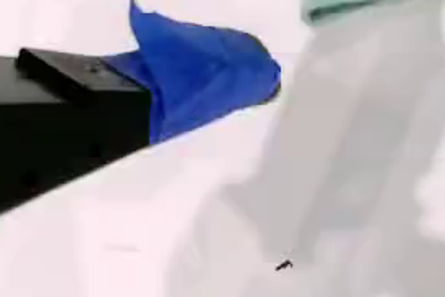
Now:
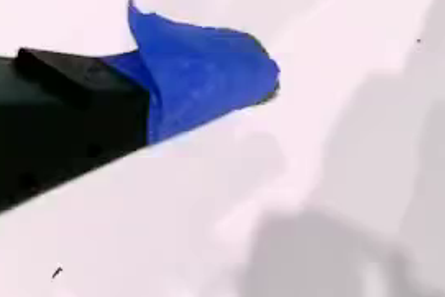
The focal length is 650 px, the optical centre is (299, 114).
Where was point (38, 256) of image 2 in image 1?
[262, 219]
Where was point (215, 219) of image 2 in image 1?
out of view
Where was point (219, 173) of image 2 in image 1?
out of view
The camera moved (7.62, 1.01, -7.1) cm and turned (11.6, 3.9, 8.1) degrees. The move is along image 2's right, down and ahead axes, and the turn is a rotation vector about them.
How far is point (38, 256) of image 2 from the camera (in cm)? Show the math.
Same point in image 1: (262, 219)
Lens distortion: small
With the camera's turn undone = (262, 219) rotated by (-11.6, -3.9, -8.1) degrees = (240, 369)
Disparity in x = 240 − 38 = 202 px
Pixels from centre = 240 − 299 = -59 px
Depth = (focal length × move right − pixels from centre × move ahead) / disparity = (650 × 7.62 − (-59) × (-7.1)) / 202 = (4953 − 418.9) / 202 = 4534.1 / 202 = 22.4 cm
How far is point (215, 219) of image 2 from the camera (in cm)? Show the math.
Same point in image 1: out of view, so can't triangulate
Depth ≈ 18.4 cm
